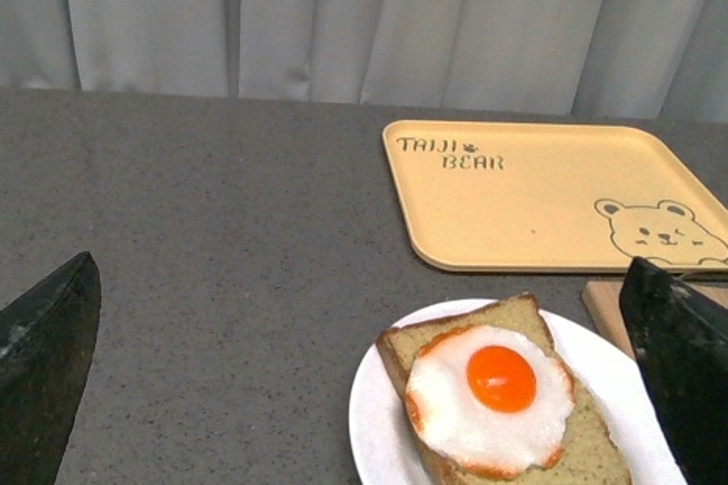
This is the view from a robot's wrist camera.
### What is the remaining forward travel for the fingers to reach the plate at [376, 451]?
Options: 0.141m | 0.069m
0.141m

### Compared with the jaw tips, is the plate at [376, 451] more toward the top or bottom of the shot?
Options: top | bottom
bottom

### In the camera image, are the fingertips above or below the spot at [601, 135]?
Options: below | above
below

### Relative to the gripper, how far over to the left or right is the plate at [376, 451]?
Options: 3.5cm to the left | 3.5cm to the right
3.5cm to the right

